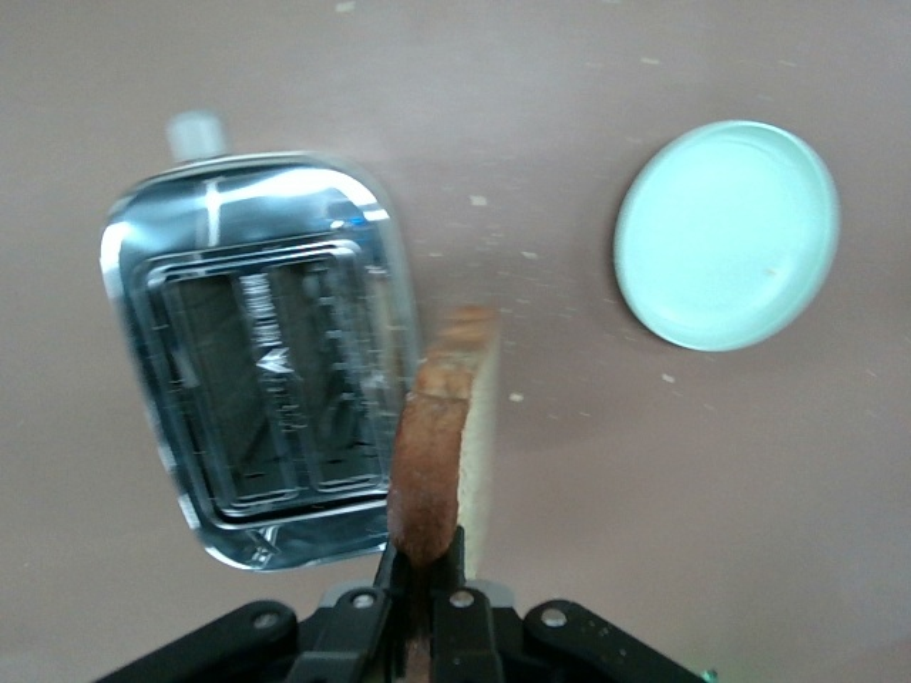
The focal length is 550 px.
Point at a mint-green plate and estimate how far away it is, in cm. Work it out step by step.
Location: (726, 238)
Edge pixels: (726, 121), (726, 349)
Size in the image = 349 - 121 = 228 px
Physical size ~ 20.0 cm
Depth = focal length * physical size / size in the image = 550 * 20.0 / 228 = 48.2 cm
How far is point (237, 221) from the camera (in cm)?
27.7
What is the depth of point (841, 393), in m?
0.56
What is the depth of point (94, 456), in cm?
49.2
